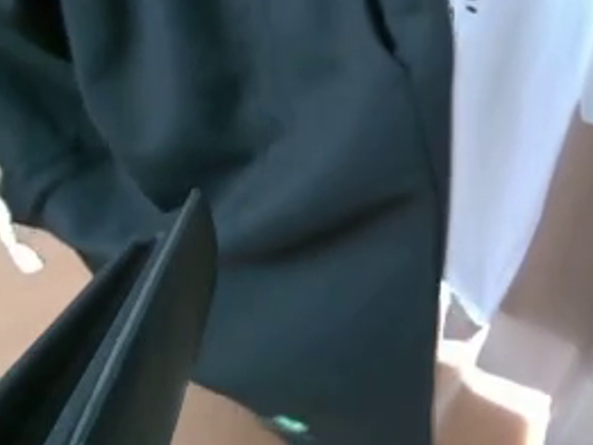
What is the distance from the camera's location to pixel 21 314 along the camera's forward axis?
4.343ft

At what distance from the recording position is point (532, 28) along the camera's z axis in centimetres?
66.8

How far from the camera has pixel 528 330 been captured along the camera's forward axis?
109.4 cm

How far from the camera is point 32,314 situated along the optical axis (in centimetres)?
132.4

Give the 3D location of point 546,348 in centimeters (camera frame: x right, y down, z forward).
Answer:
(38.9, 19.6, 109.8)

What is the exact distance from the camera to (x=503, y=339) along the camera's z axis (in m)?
1.15

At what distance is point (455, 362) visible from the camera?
4.119 ft

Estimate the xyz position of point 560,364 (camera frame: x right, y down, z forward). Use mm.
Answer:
(414, 223, 1102)

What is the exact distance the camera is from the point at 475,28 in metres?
0.69

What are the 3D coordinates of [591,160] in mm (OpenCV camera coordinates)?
(350, -76, 834)

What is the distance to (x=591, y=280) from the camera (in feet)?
3.13

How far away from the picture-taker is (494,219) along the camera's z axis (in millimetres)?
846
